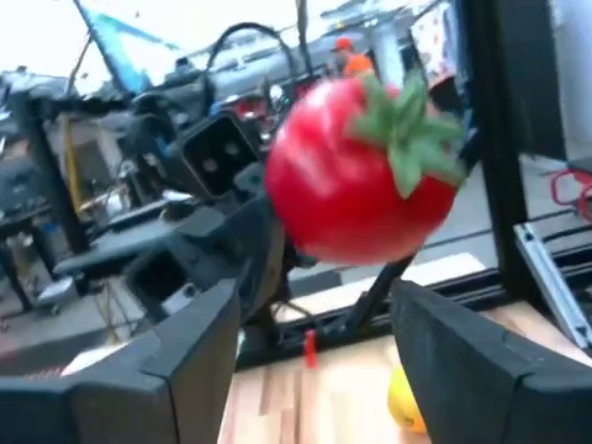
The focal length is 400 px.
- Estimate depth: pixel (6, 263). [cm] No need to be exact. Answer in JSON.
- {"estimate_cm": 373}
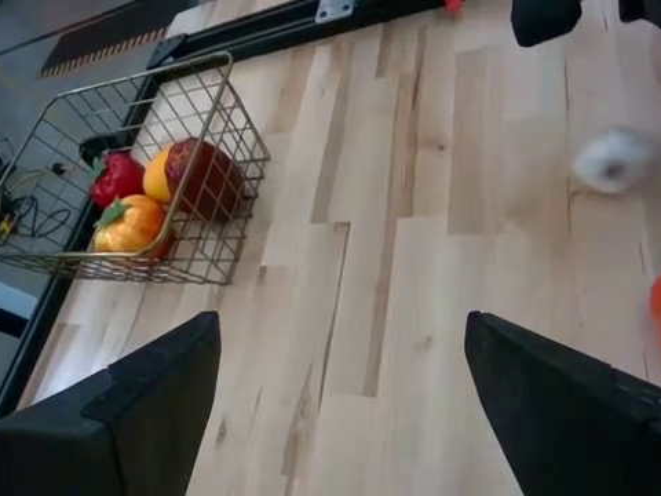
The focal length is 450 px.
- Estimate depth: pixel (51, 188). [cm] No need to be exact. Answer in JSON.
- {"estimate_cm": 240}
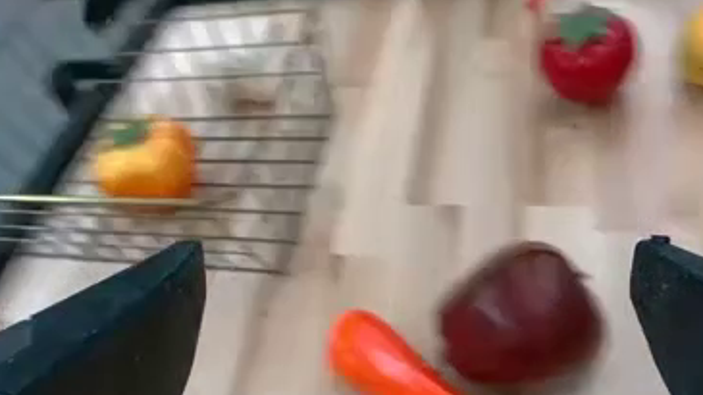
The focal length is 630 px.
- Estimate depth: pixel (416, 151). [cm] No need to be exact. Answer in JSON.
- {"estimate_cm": 48}
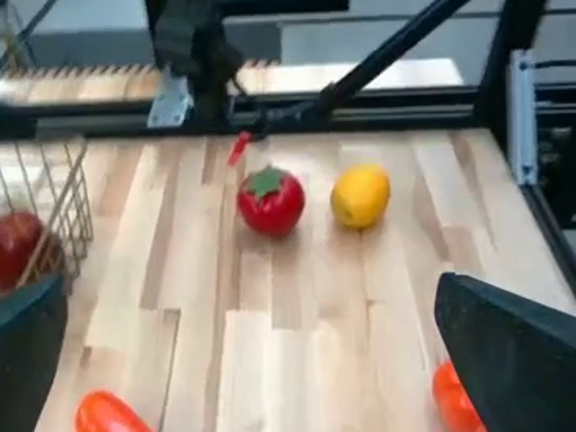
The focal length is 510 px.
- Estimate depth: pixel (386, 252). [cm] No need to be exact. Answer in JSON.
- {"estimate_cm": 54}
